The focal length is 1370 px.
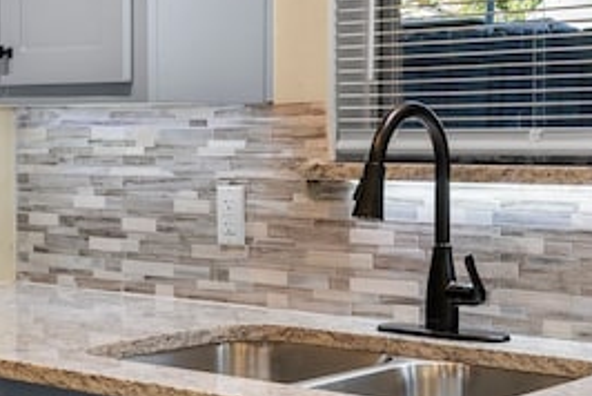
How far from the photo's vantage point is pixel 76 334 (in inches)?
95.2

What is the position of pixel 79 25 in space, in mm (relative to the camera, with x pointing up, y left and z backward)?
(324, 404, -2593)

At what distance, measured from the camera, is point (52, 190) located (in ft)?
10.4

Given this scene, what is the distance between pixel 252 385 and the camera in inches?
75.2

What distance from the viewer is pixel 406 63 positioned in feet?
8.43

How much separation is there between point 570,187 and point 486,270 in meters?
0.23

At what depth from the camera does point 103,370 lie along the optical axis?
6.79ft

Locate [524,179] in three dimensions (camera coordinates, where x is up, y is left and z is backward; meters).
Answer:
(0.03, -0.38, -2.25)

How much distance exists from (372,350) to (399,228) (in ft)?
0.87

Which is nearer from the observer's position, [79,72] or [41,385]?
[41,385]

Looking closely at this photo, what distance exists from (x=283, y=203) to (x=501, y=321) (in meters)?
0.56

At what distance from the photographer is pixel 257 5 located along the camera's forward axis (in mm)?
2709

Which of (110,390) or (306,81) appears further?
(306,81)

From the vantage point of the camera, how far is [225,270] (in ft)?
9.27

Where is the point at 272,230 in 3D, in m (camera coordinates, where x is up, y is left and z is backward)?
(-0.06, 0.05, -2.74)

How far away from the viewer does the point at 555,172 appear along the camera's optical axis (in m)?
2.22

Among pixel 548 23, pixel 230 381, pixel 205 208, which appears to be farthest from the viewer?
pixel 205 208

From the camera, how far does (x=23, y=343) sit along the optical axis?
2330mm

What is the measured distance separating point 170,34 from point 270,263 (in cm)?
51

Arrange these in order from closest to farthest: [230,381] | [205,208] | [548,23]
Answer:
[230,381] < [548,23] < [205,208]

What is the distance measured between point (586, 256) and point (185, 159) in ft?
3.18

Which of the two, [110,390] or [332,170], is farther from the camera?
[332,170]

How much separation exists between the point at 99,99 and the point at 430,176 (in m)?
0.65
